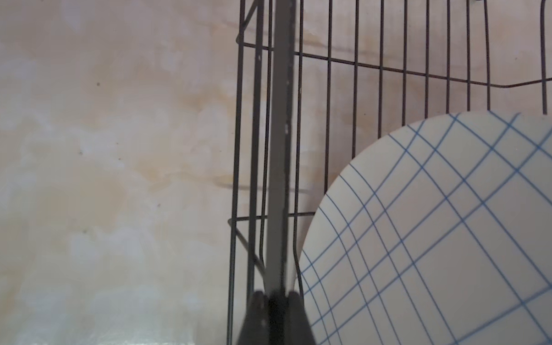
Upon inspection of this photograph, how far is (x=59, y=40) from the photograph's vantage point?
19.2 cm

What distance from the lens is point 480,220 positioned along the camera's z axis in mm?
135

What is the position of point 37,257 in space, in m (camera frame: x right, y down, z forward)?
(-0.149, 0.048, 0.198)

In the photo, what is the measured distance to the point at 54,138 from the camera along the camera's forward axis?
196 millimetres

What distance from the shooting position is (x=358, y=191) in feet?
0.642

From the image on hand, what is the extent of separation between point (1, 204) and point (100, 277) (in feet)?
0.239

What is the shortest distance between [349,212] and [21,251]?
205mm

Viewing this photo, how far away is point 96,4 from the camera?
0.648ft

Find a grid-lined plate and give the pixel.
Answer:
(513,264)

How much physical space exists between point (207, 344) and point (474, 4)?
1.340 feet

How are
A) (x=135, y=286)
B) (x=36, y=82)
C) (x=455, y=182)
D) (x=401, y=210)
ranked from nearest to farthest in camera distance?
(x=455, y=182)
(x=401, y=210)
(x=36, y=82)
(x=135, y=286)

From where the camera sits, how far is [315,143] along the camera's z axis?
0.865ft

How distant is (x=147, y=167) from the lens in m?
0.217

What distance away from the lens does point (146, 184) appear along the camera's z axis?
0.218 meters

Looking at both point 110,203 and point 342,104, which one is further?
point 342,104

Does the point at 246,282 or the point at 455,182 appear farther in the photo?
the point at 246,282

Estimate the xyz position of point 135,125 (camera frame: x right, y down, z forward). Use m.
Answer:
(-0.098, -0.032, 0.212)

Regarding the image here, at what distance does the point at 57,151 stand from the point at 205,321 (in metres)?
0.151
